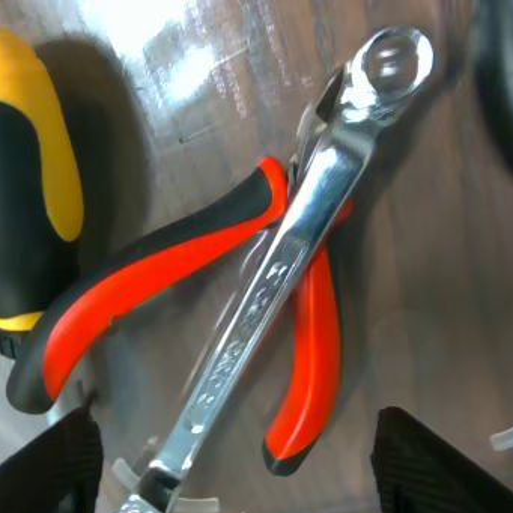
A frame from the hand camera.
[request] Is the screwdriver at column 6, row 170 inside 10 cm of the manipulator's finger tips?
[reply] Yep.
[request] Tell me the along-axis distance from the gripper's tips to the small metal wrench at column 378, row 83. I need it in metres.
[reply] The small metal wrench at column 378, row 83: 0.043 m.
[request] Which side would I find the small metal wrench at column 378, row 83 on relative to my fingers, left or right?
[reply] Right, as far as I can tell.
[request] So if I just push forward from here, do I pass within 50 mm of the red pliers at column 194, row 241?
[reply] Yep.
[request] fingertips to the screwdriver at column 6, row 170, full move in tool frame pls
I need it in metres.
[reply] Go 0.048 m left, 0.047 m up and 0.030 m forward.
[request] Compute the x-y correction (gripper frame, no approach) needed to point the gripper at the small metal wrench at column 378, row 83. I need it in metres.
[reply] It's 0.032 m right and 0.064 m up.
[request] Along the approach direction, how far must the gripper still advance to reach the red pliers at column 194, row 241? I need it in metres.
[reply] 0.028 m forward.
